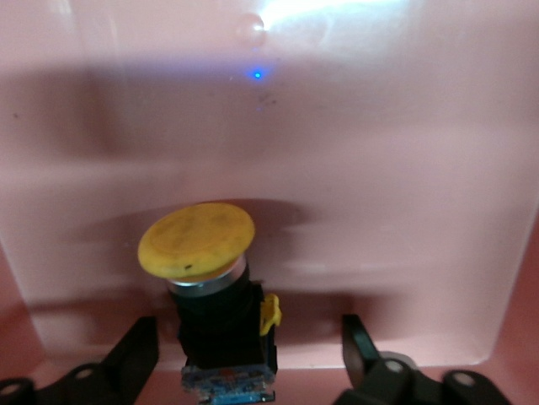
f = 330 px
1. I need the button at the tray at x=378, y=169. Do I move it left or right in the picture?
Right
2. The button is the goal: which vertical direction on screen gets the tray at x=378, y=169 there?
Down
